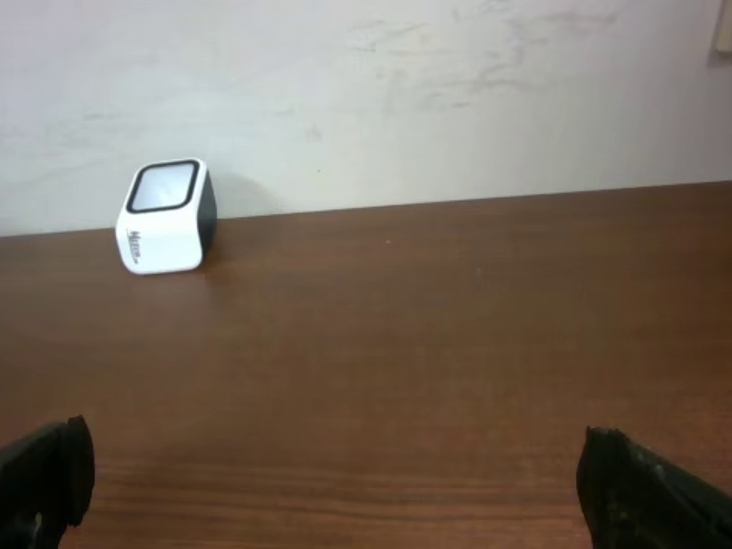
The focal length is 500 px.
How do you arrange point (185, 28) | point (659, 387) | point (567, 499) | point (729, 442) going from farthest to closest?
point (185, 28)
point (659, 387)
point (729, 442)
point (567, 499)

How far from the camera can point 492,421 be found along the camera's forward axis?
316 mm

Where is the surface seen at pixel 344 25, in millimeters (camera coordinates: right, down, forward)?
(-23, -263, 520)

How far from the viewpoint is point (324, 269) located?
1.638ft

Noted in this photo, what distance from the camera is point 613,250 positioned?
484 mm

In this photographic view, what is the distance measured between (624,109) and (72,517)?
61.7 centimetres

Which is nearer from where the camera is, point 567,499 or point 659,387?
point 567,499

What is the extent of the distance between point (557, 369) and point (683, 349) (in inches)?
3.52

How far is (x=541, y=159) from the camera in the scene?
0.589 meters

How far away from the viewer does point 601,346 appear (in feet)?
1.210

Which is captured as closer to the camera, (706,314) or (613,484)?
(613,484)

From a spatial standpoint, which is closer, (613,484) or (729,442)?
(613,484)

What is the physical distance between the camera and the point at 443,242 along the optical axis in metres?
0.526

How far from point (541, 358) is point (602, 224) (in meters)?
0.236

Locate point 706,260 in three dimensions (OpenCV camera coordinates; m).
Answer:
(0.295, -0.012, 0.456)

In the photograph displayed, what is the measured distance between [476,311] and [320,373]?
141mm

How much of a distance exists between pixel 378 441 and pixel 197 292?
0.260m

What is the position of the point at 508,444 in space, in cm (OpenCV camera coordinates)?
(8.3, 10.0, 30.1)

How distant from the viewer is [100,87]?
21.93 inches

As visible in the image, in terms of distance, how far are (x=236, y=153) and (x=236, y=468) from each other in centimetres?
40.8

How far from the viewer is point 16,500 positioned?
7.3 centimetres

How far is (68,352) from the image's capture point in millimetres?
411

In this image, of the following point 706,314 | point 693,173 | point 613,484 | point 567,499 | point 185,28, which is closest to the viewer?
point 613,484
